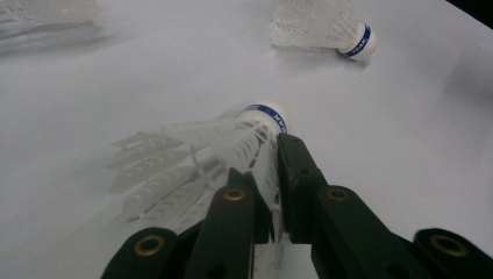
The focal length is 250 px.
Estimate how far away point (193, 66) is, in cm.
15.6
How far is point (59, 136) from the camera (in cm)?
11.1
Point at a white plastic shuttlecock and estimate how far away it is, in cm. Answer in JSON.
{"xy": [333, 26], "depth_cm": 17.5}
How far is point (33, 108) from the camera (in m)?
0.114
